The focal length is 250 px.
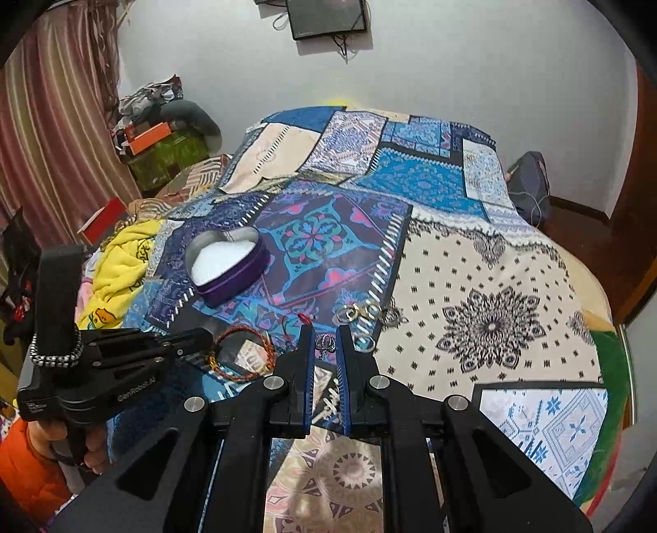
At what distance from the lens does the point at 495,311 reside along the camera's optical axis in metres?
0.199

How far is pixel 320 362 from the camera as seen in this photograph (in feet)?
0.684

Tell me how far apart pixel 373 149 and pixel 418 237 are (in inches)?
16.47

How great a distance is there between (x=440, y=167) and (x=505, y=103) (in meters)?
1.044

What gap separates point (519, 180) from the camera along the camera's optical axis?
1.002 m

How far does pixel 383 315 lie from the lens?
0.785ft

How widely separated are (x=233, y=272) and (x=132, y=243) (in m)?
0.431

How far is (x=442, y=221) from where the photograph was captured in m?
0.304

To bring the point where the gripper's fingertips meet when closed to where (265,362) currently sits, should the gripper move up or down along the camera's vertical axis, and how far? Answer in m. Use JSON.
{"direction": "down", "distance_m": 0.045}

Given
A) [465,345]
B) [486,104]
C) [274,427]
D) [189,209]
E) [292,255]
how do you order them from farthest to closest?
[486,104]
[189,209]
[292,255]
[465,345]
[274,427]

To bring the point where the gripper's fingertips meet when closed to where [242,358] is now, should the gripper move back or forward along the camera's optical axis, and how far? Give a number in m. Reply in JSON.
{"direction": "forward", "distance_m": 0.084}

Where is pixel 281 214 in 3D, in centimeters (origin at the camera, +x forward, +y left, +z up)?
(33.8, 5.3, 7.8)

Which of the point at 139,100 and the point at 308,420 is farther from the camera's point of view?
the point at 139,100

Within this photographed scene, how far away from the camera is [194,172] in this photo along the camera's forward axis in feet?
3.412

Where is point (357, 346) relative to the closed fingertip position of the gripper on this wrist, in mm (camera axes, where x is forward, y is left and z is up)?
(87, -32, -30)

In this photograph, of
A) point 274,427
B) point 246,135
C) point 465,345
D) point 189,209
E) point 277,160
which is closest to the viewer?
point 274,427

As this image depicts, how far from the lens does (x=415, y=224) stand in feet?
0.974

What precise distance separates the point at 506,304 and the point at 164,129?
1.757 metres

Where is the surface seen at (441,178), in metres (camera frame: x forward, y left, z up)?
(0.506, -0.276, 0.211)

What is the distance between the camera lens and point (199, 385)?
0.189m

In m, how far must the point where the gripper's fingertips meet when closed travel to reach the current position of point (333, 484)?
0.112

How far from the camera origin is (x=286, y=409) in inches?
2.73

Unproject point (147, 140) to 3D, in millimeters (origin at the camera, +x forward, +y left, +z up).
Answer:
(1132, 1060, 802)

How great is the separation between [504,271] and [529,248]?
5.9cm

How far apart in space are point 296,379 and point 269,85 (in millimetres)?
1655

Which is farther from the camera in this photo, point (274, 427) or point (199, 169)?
point (199, 169)
